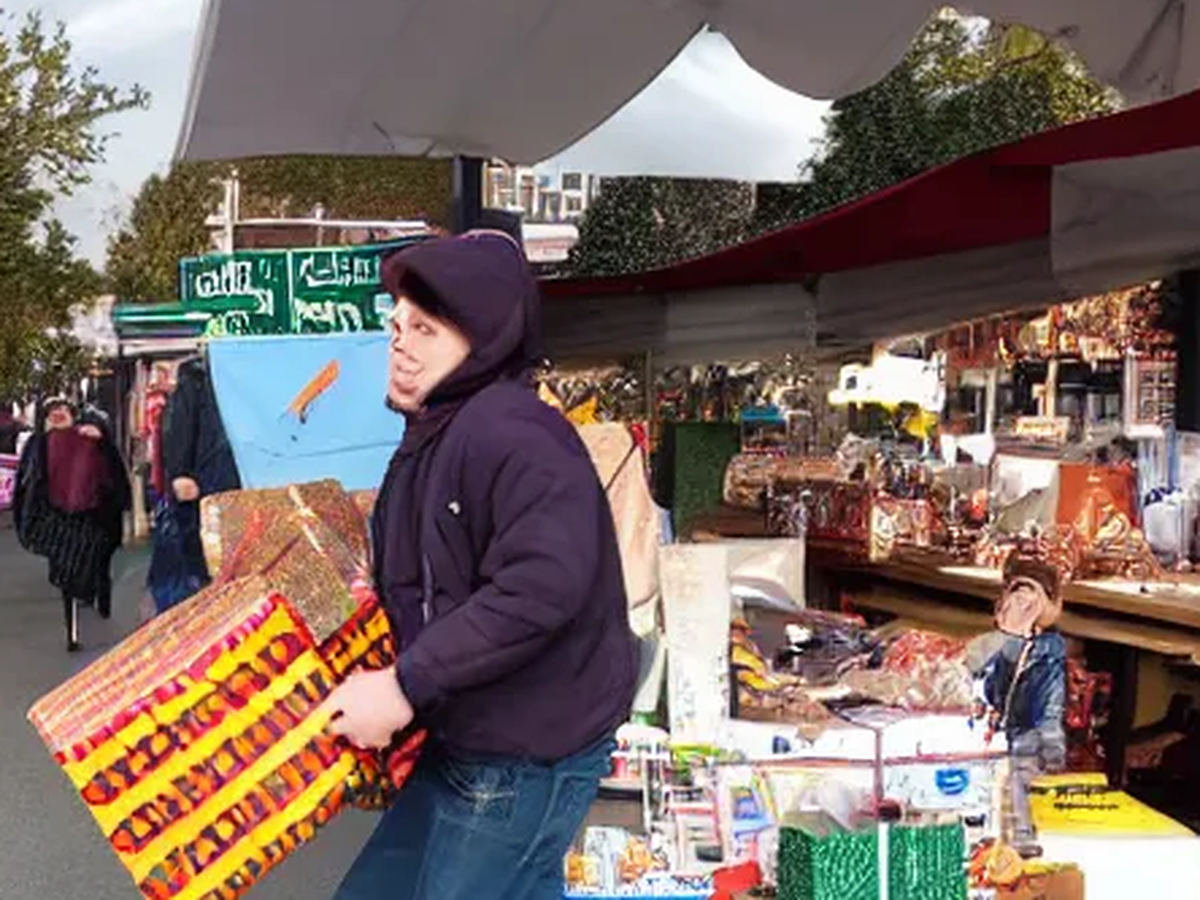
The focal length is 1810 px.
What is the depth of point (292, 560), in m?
3.416
